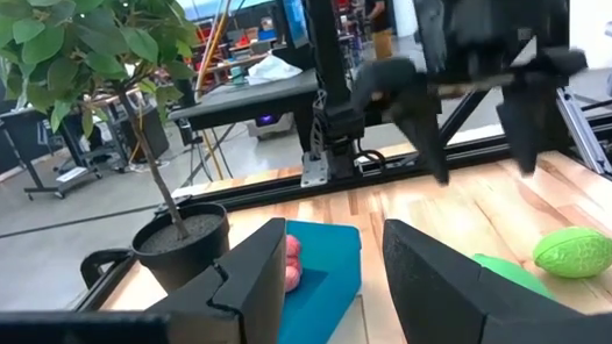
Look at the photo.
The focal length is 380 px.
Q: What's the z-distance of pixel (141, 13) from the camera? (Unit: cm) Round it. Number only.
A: 41
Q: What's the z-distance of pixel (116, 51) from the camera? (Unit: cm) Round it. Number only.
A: 36
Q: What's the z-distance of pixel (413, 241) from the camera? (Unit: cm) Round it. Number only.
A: 9
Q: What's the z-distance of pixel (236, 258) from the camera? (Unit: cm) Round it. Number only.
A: 8
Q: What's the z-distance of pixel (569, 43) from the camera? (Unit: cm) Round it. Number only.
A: 64
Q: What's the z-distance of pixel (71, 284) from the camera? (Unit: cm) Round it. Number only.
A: 220
